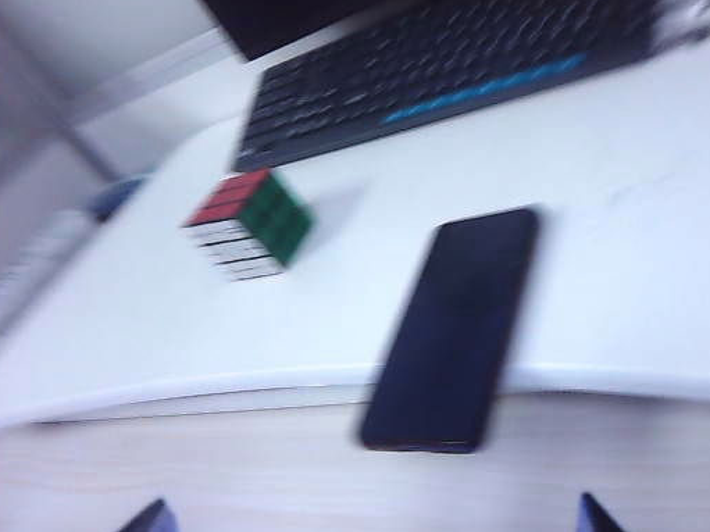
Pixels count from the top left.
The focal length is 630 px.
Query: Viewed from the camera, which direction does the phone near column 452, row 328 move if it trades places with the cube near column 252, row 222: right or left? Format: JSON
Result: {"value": "left"}
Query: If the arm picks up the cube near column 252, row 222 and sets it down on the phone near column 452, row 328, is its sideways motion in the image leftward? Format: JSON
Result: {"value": "no"}
